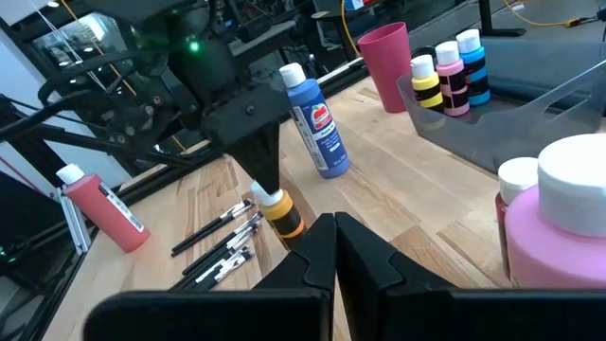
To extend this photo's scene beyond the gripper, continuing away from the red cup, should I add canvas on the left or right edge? Left.
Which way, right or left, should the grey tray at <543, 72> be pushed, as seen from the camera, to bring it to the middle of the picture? Left.
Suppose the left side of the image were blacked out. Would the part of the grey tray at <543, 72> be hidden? No.
